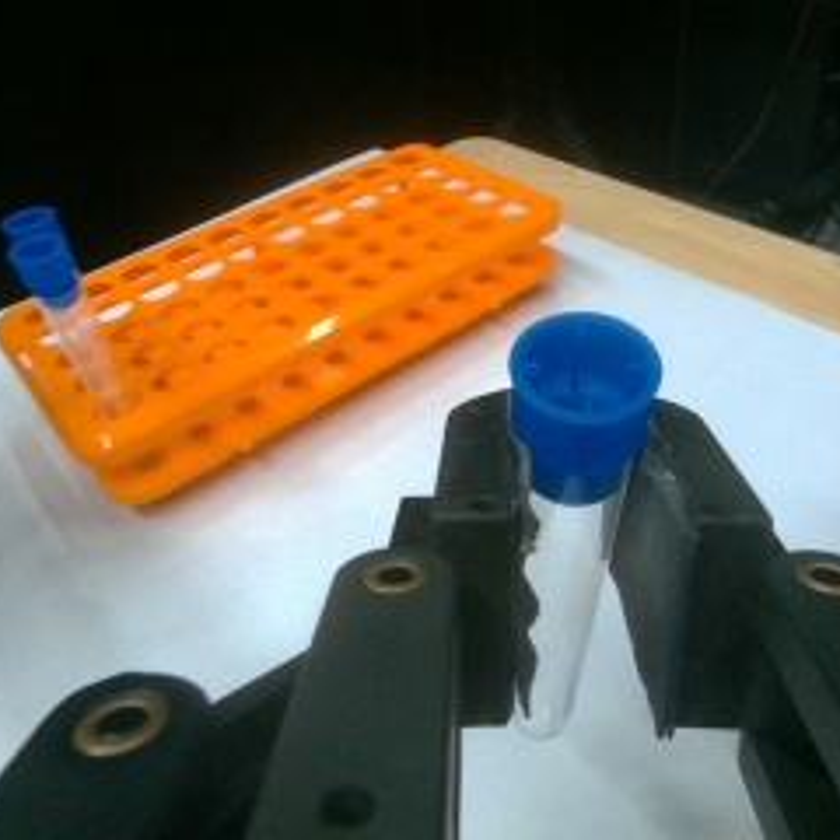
Input: To decrease the gap between the blue-capped test tube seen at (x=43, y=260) and the blue cap seen at (x=582, y=358) by moving only the blue-capped test tube, do I sweep it right or left in the image?
[A] left
[B] right
Output: B
Input: If this photo were rotated 90 degrees counterclockwise, would the blue cap seen at (x=582, y=358) end up above or below the blue-capped test tube?
[A] below
[B] above
Output: B
Input: A snug case is made for the blue cap seen at (x=582, y=358) and another for the orange rack seen at (x=295, y=295). Which case should the gripper reach for to store the blue cap seen at (x=582, y=358), the smaller box or the bigger box?
[A] the bigger box
[B] the smaller box
Output: B
Input: Which would use up more space in a suitcase: the orange rack seen at (x=295, y=295) or the blue cap seen at (x=582, y=358)?
[A] the orange rack
[B] the blue cap
Output: A
Input: If a torch held at the camera lights two identical objects, which ends up lit more strongly, the blue-capped test tube or the blue cap seen at (x=582, y=358)?
[A] the blue-capped test tube
[B] the blue cap
Output: B
